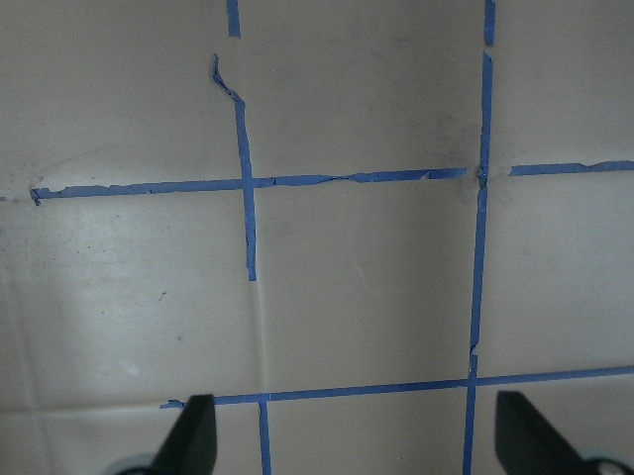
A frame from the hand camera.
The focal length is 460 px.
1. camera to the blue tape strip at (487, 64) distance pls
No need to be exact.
0.44 meters
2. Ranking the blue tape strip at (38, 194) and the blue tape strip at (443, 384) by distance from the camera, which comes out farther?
the blue tape strip at (443, 384)
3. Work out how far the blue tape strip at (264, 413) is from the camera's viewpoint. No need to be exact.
0.51 meters
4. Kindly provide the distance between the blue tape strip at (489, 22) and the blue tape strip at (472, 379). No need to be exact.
0.38 meters
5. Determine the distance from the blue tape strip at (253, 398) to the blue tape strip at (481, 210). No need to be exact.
0.32 meters
